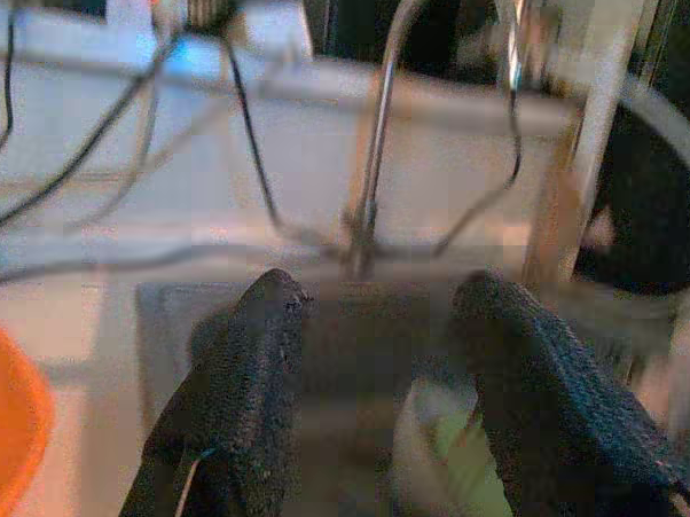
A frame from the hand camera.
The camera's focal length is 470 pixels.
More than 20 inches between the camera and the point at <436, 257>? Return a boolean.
true
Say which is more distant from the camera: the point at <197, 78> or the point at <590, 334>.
point at <590, 334>
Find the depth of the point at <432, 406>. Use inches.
19.4
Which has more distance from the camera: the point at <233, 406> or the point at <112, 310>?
point at <112, 310>
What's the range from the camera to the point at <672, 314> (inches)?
21.5
